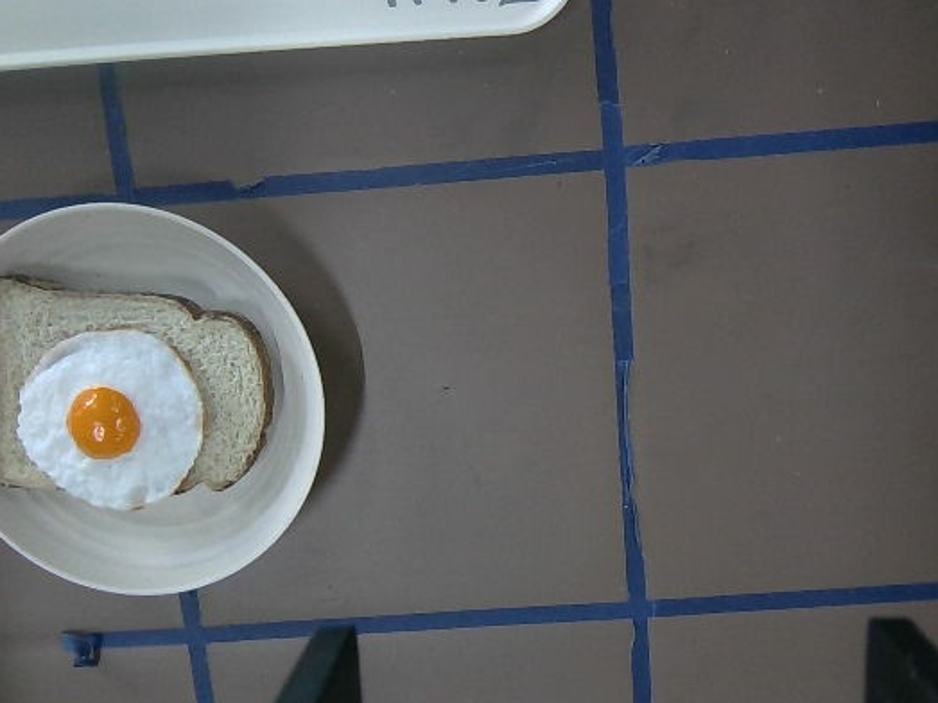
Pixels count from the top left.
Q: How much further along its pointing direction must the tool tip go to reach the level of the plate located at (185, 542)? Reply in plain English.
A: The approach-axis offset between the TCP and the plate located at (185, 542) is 10.7 in.
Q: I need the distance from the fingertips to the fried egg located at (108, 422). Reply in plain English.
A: Measured from the fingertips, the fried egg located at (108, 422) is 13.1 in away.
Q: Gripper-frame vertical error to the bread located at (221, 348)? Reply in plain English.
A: The up/down move of the end effector in its own frame that lines it up with the bread located at (221, 348) is 1.0 in up.
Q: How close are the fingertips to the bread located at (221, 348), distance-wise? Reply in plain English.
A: Right now, the bread located at (221, 348) is 12.3 in from the gripper tips.
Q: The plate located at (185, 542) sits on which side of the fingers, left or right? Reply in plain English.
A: Aligning the TCP with the plate located at (185, 542) requires a shift to the left.
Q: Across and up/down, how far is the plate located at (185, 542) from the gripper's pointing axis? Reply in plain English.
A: Aligning the claw with the plate located at (185, 542) in the tool frame takes 8.0 in left and 3.1 in down.
